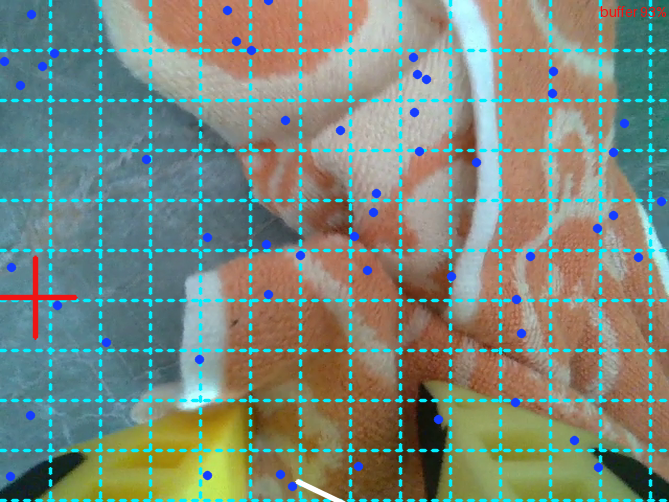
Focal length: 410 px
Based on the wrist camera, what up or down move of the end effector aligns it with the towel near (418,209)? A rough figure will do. I'd say 2 inches up.
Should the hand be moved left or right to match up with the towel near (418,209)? The answer is right.
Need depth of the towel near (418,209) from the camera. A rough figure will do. Somewhere near 3 inches.
